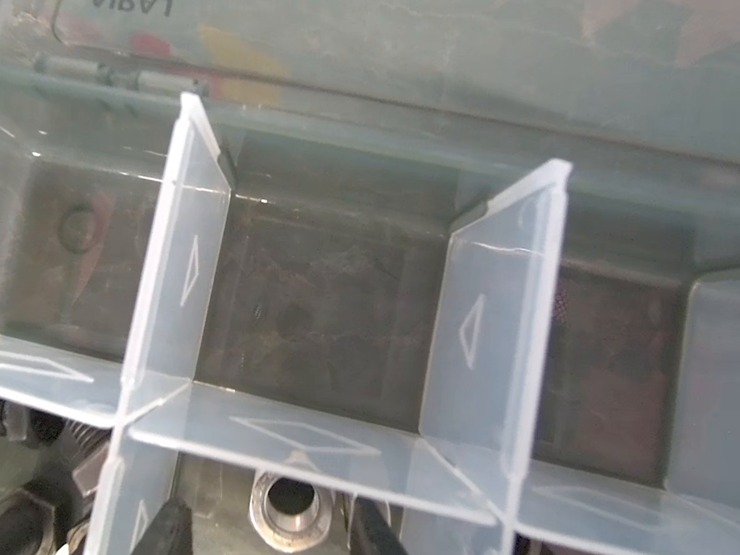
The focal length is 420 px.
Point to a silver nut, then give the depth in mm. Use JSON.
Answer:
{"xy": [289, 511], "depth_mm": 119}

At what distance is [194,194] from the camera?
9.0 cm

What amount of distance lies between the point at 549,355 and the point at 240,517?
10.7 centimetres

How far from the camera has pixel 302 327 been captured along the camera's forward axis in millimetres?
133

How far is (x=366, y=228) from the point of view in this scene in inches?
5.48

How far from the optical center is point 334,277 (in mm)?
137

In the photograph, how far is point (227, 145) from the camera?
0.10m

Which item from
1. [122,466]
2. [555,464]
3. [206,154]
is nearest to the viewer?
[122,466]

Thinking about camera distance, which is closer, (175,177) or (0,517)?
(175,177)

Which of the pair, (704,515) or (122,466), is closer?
(122,466)

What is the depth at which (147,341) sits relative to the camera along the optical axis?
75mm

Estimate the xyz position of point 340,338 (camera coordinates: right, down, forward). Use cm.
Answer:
(-1.0, 1.8, 13.5)

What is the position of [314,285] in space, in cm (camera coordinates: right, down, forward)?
(-1.9, 0.3, 13.5)

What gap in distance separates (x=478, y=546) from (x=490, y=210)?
2.75 inches

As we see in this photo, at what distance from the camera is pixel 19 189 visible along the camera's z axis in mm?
118

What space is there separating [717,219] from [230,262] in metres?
0.12

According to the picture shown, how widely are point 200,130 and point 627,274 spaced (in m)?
0.13

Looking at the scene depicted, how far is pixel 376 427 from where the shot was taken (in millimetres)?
132
